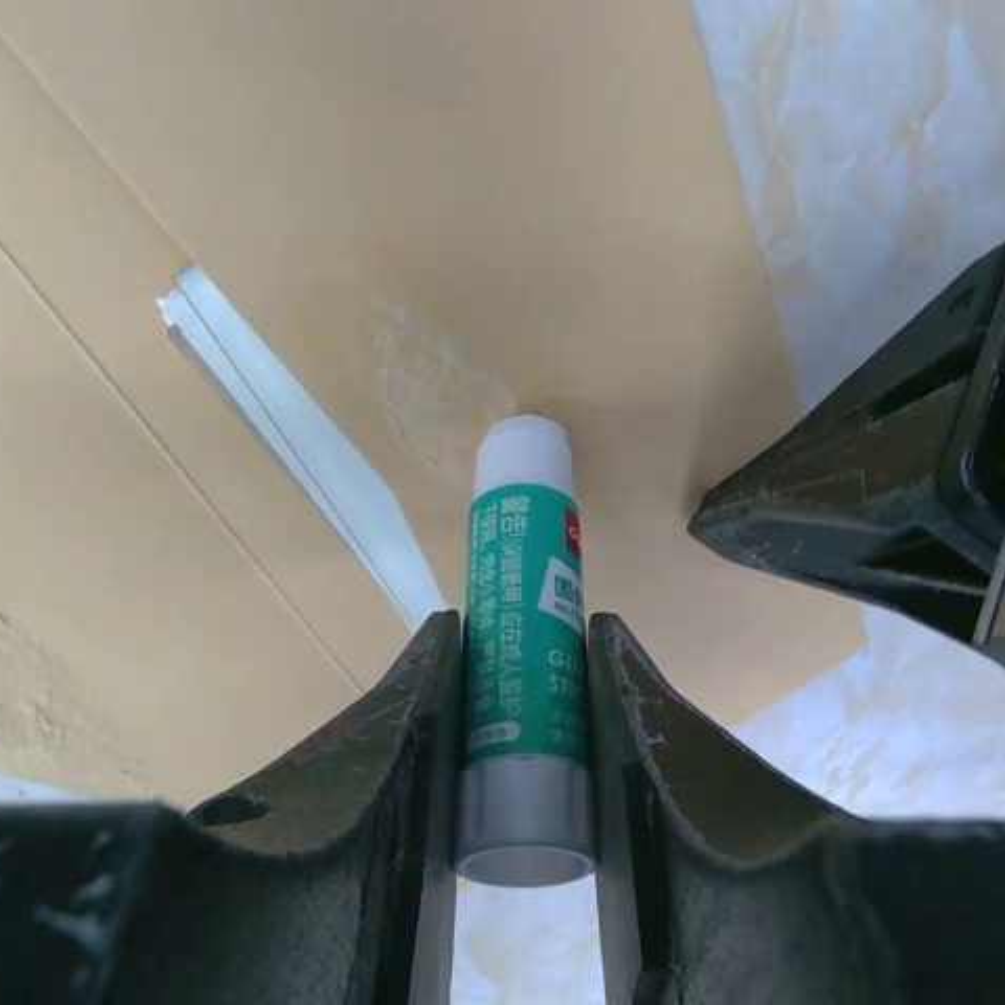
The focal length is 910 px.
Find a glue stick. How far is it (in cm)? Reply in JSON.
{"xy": [526, 733], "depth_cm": 11.8}
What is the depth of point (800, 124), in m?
0.161
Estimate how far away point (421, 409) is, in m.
0.162
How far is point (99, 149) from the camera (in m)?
0.127
